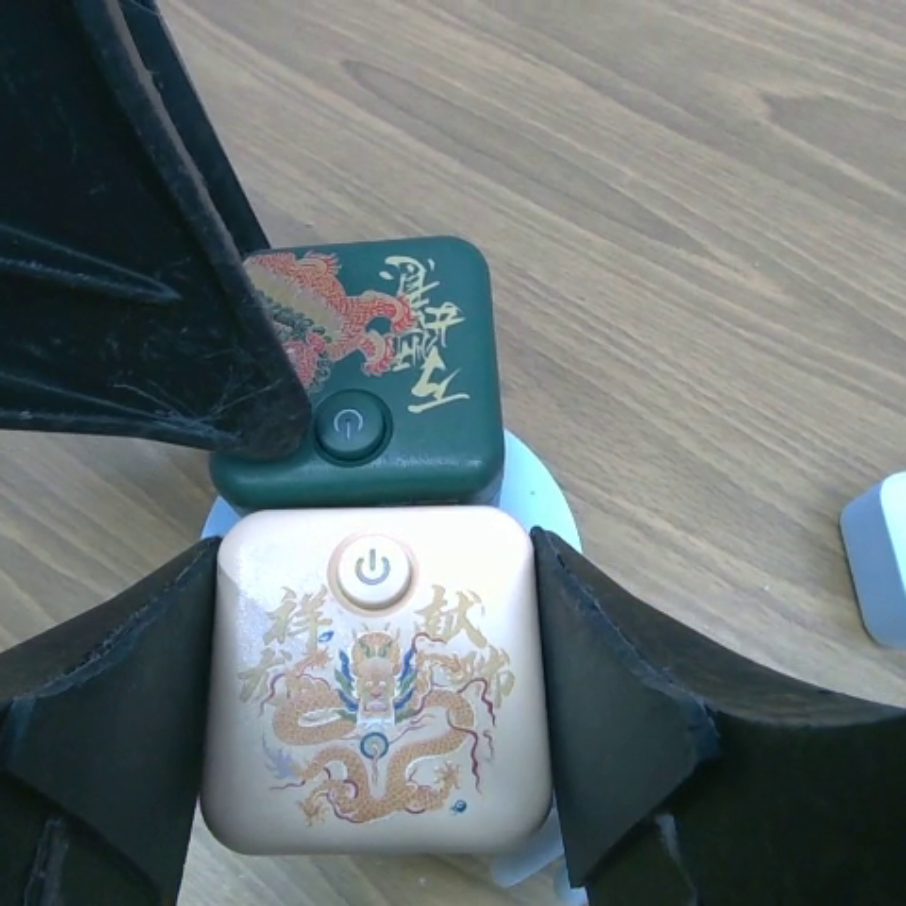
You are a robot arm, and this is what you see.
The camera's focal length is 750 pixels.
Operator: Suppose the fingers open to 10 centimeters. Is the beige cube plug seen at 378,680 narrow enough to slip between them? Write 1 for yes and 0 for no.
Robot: 1
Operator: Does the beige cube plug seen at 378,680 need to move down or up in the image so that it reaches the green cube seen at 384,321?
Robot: Up.
